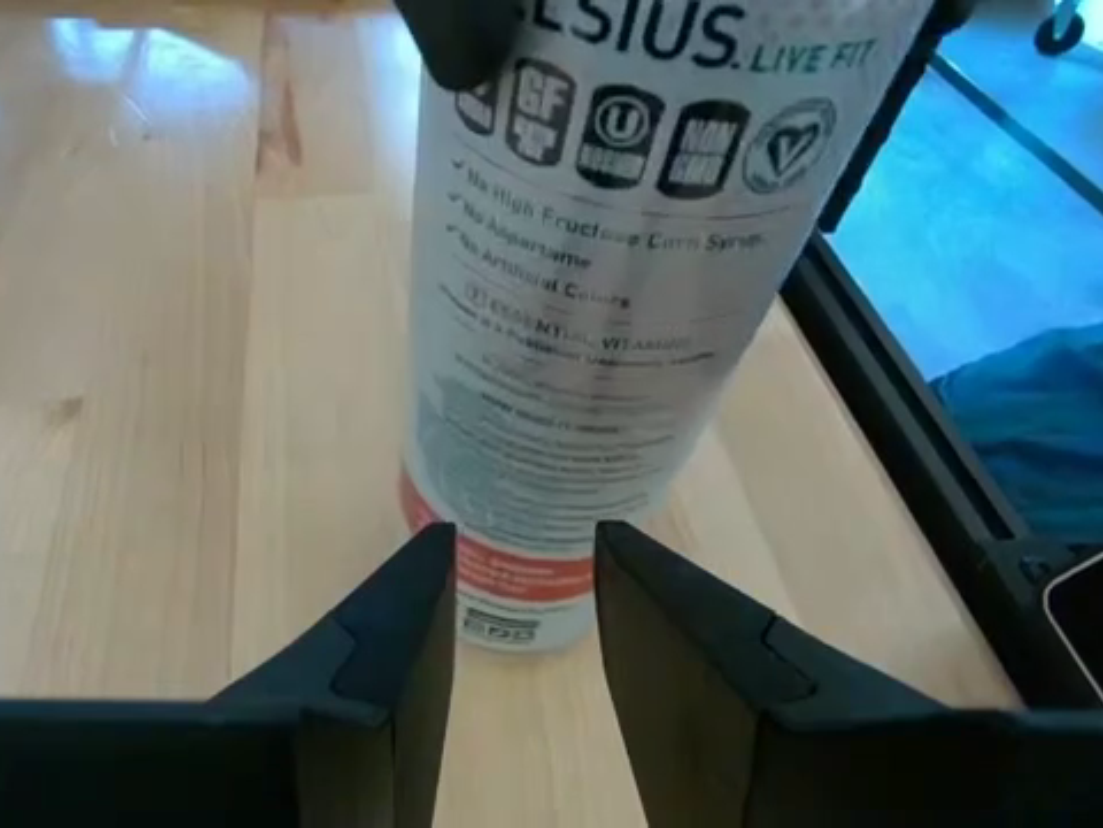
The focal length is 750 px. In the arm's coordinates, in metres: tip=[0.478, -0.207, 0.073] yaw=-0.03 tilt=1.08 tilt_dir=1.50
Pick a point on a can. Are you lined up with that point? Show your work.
Can: pixel (626, 171)
Spot straight below the gripper: (474, 733)
Offset right in the image ≈ 0.005 m
Offset up in the image ≈ 0.015 m
Image right, in the arm's axes = (cos(yaw), sin(yaw)) = (cos(-0.03), sin(-0.03)) = (1.000, -0.030)
Image up, in the arm's axes = (-sin(yaw), cos(yaw)) = (0.030, 1.000)
Move = offset right × image right + offset up × image up = 0.005 × (1.000, -0.030) + 0.015 × (0.030, 1.000) = (0.005, 0.015) m
Goal = tip + move = (0.478, -0.207) + (0.005, 0.015) = (0.483, -0.192) m
Distance to move = √(0.005² + 0.015²) = 0.016 m
Lined up (within 0.02 m)? 0.016 < 0.02, so yes
